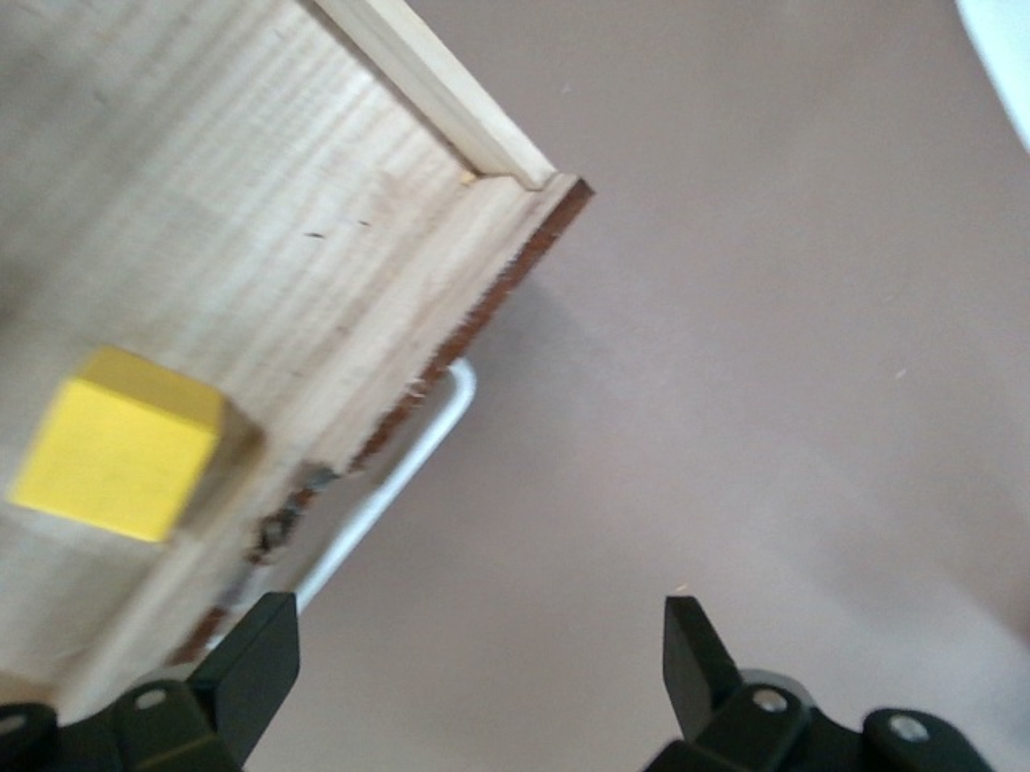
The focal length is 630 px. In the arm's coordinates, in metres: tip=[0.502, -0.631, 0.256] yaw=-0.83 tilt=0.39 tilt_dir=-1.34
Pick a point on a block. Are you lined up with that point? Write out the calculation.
Block: at (113, 446)
Where the gripper would land: (405, 469)
Offset right in the image: about -0.101 m
Offset up in the image: about 0.034 m
Image right, in the arm's axes = (cos(yaw), sin(yaw)) = (cos(-0.83), sin(-0.83)) = (0.675, -0.738)
Image up, in the arm's axes = (-sin(yaw), cos(yaw)) = (0.738, 0.675)
Move = offset right * image right + offset up * image up = -0.101 * (0.675, -0.738) + 0.034 * (0.738, 0.675) = (-0.043, 0.097) m
Goal = tip + move = (0.502, -0.631) + (-0.043, 0.097) = (0.459, -0.534) m
Distance to move = sqrt((-0.043)^2 + 0.097^2) = 0.106 m
Lined up (within 0.02 m)? 0.106 >= 0.02, so no
